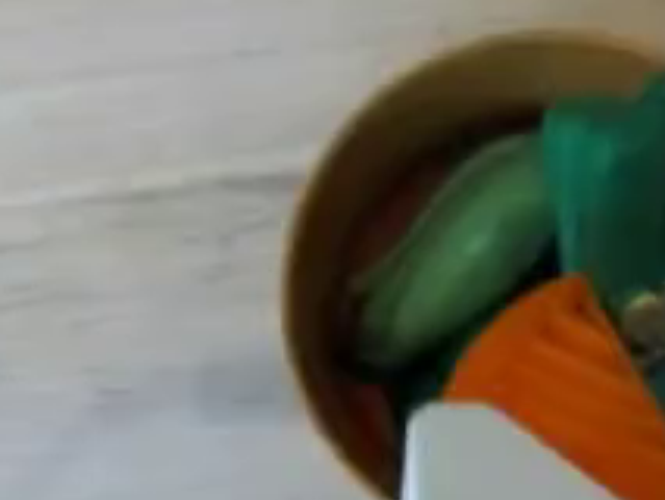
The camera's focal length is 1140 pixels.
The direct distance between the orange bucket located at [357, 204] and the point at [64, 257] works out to 12.6 cm.
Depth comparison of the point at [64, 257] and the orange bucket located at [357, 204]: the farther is the point at [64, 257].
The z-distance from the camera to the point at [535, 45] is 29.7 cm.
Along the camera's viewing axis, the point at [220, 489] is 37.5 cm out.
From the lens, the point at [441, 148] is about 33.9 cm away.
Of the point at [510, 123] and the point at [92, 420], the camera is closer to the point at [510, 123].
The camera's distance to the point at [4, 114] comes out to 42.0 cm.
